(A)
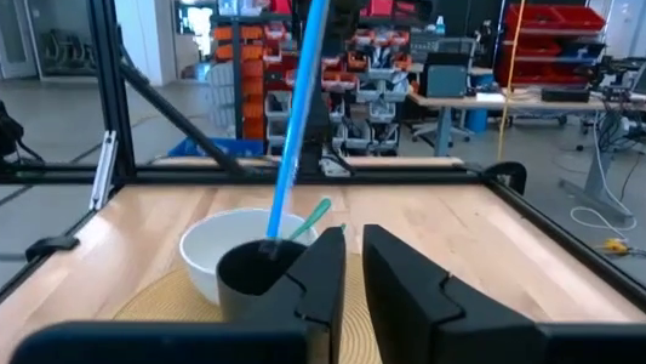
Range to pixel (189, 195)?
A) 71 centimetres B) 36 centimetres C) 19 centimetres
A
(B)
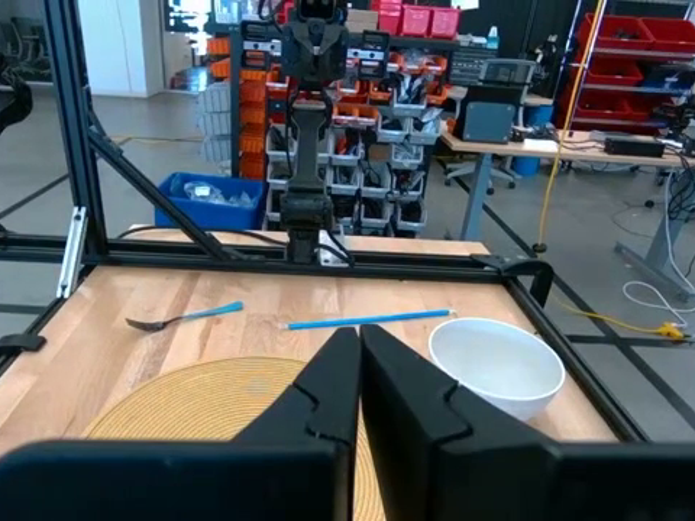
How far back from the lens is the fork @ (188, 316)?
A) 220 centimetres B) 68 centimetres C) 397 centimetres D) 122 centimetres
B
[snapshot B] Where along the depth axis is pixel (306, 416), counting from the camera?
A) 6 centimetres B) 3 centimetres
A
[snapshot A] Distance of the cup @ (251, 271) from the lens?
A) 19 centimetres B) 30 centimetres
B
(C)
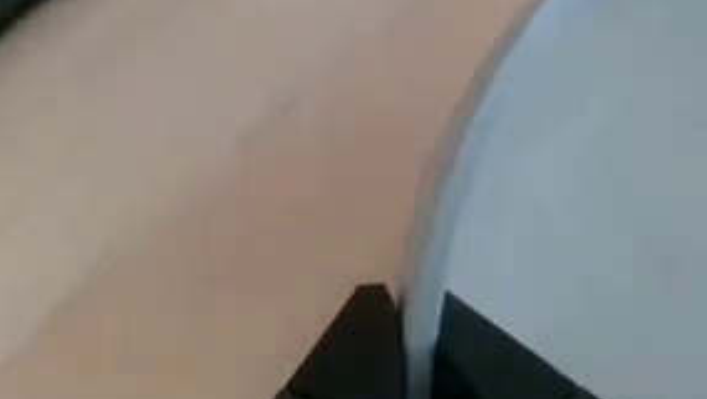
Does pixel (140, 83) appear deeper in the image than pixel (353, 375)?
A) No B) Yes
B
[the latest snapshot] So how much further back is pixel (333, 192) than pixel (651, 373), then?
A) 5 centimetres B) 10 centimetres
B
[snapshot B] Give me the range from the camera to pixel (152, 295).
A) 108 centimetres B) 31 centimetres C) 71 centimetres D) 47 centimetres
C
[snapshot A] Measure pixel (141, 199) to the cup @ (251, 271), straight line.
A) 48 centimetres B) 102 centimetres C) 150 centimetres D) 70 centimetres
A
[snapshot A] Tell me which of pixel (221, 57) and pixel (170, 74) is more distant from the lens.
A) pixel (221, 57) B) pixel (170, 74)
B
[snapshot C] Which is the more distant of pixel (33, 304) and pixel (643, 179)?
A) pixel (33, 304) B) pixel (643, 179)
A
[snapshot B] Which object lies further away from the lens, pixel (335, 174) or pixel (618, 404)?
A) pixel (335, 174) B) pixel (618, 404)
A
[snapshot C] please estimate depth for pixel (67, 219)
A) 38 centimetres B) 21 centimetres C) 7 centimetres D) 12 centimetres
B
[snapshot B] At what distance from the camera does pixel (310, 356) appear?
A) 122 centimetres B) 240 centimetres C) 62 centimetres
C
